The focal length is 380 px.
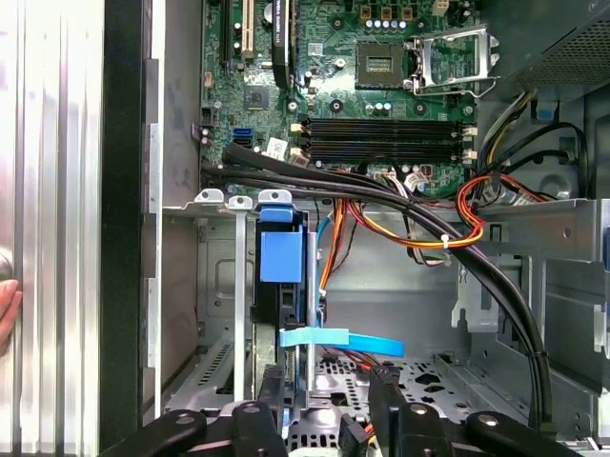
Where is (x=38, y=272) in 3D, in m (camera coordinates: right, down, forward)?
(-0.253, 0.038, 0.353)

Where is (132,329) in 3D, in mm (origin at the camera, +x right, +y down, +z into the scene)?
(-83, 46, 179)

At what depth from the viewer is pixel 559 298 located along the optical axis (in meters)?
0.290

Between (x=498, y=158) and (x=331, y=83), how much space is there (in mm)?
160

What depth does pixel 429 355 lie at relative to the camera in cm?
35.2

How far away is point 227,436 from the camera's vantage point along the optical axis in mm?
98

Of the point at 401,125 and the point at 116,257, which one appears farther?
the point at 401,125

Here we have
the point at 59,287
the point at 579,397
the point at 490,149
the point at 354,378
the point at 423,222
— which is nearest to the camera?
the point at 579,397

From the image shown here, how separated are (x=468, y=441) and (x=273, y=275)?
0.117 metres

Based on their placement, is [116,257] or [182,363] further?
[182,363]

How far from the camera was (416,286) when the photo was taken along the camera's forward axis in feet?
1.161

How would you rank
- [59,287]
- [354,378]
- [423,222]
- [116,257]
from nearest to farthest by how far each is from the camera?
1. [116,257]
2. [423,222]
3. [354,378]
4. [59,287]

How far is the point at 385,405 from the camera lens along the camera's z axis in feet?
0.398

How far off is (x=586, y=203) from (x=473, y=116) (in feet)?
0.523

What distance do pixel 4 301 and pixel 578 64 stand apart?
50.7cm

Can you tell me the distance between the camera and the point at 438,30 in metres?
0.335

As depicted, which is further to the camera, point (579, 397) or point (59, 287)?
point (59, 287)

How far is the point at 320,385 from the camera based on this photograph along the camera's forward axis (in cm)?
28.5

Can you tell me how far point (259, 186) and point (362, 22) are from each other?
189 mm

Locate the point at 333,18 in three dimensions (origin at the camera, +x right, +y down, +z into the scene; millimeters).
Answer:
(25, -193, 336)

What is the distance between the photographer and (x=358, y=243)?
35.3cm

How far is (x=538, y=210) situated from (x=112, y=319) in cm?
25.5

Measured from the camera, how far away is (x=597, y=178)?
32.9cm
